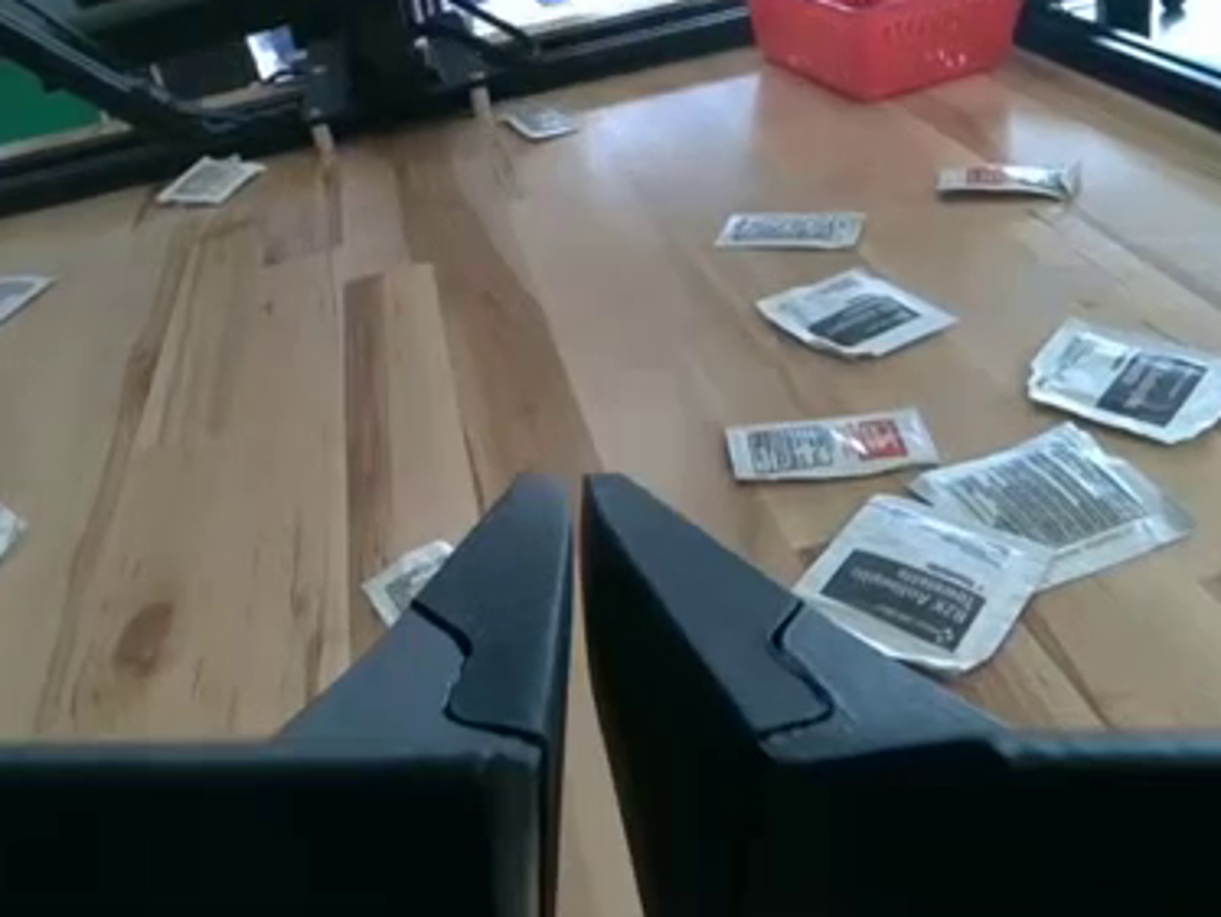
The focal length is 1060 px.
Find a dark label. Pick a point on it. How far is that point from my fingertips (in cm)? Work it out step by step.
Where the fingertips would meet: pixel (589, 512), depth ≈ 10.9 cm
Dark label: pixel (889, 589), depth ≈ 28.3 cm
Forward = object depth − fingertip depth = 28.3 − 10.9 = 17.4 cm
Right of the fingertips ≈ 9.7 cm
Down from the fingertips ≈ 5.0 cm
Total distance = √(forward² + right² + down²) = √(17.4² + 9.7² + 5.0²) = 20.5 cm
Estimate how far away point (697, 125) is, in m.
0.605
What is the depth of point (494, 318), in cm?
45.8
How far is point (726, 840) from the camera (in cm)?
6.3
